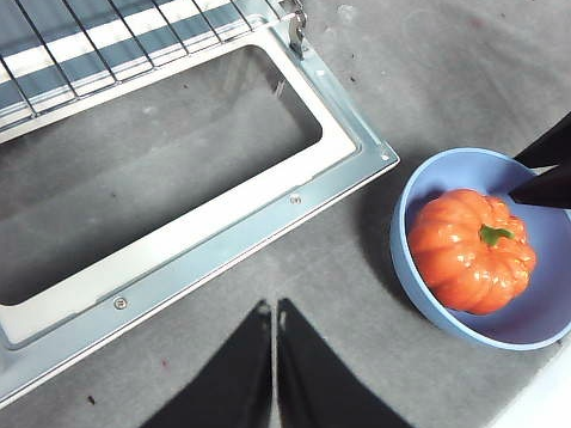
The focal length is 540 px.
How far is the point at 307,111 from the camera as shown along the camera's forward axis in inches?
16.56

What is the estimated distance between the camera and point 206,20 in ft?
1.215

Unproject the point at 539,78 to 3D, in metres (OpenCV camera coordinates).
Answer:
(0.238, -0.128, 0.510)

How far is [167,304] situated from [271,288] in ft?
0.276

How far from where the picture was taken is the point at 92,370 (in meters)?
0.312

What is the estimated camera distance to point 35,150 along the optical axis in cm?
34.6

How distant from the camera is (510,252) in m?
0.353

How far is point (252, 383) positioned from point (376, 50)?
417mm

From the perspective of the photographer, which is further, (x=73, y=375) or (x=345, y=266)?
(x=345, y=266)

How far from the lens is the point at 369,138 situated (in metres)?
0.377

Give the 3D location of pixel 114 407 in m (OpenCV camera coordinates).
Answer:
(-0.096, 0.107, 0.308)

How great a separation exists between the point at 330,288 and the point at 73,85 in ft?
0.700

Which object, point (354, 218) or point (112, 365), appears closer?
point (112, 365)

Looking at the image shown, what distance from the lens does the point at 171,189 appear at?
364 millimetres

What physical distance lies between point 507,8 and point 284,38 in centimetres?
26.7

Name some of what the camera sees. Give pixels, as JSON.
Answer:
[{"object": "dropped glass door", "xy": [136, 258]}]

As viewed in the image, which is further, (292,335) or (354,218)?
(354,218)

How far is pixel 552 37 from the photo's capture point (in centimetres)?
53.8
